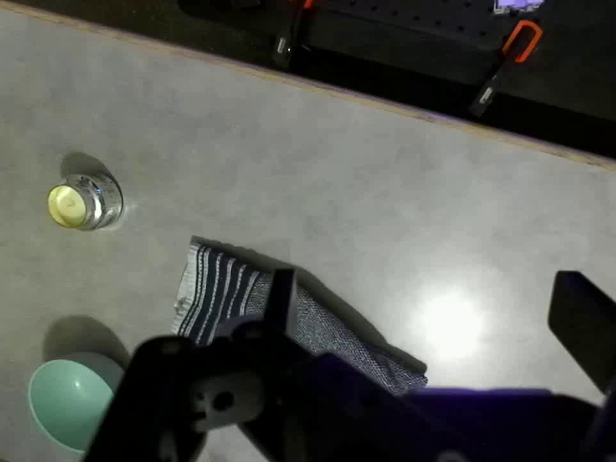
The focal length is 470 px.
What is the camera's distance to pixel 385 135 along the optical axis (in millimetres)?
562

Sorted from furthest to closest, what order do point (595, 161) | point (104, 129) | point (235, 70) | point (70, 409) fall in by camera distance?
point (70, 409) > point (104, 129) > point (235, 70) > point (595, 161)

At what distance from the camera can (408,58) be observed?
55.2cm

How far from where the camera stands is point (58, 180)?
695 millimetres

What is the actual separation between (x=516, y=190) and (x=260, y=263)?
0.339 meters

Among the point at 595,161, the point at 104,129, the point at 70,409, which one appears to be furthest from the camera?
the point at 70,409

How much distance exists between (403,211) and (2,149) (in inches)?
22.67

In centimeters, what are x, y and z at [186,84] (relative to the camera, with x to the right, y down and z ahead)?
(-15.3, -18.6, 61.0)

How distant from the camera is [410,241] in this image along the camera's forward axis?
586mm

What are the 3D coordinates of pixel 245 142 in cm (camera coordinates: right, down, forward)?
(-7.9, -11.3, 61.0)

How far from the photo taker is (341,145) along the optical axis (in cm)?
57.8

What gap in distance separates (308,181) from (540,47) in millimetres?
308

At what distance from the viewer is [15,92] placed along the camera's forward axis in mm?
676

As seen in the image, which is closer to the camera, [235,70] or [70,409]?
[235,70]

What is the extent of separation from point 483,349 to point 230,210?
38.0 cm

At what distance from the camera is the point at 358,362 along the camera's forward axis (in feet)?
1.966

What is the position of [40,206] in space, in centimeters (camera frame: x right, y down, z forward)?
(-38.9, -3.6, 71.4)

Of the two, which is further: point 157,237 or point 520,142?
point 157,237

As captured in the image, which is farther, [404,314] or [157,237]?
[157,237]

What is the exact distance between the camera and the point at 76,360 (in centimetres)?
71.5

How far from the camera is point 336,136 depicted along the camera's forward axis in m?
0.577

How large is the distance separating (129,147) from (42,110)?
137 mm

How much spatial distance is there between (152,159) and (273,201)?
0.574 ft
